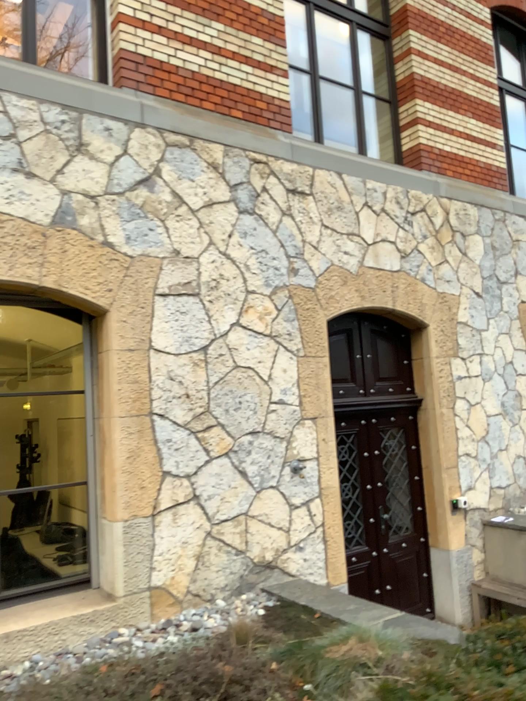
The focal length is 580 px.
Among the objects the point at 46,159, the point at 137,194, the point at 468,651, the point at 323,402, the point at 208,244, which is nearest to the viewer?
the point at 468,651

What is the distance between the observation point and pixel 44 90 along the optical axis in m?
3.69

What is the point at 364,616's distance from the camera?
3361 millimetres

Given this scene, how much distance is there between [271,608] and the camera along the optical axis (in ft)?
12.3

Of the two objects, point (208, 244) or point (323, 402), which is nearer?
point (208, 244)

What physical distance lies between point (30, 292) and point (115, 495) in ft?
4.61

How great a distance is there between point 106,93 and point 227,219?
121 cm

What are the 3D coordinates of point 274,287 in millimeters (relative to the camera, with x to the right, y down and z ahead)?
(97, -443, 4617)

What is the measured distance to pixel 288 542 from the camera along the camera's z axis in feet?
14.4

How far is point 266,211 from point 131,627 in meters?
3.14

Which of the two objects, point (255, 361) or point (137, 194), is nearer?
point (137, 194)

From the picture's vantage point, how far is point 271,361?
451cm

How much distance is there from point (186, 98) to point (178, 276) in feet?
4.86

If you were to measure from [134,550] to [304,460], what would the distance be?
151 centimetres

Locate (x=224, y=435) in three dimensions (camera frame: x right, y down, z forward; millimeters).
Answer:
(-270, 672, 4191)

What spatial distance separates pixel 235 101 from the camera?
187 inches

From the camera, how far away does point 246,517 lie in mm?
4203

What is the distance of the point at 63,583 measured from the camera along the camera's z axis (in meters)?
3.72

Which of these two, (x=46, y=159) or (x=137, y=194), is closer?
(x=46, y=159)

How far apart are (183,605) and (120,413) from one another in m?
1.33

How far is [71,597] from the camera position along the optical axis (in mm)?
3574

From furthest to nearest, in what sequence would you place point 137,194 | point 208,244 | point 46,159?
point 208,244 → point 137,194 → point 46,159

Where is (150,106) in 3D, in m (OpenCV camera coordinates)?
(-0.80, -1.71, 4.18)
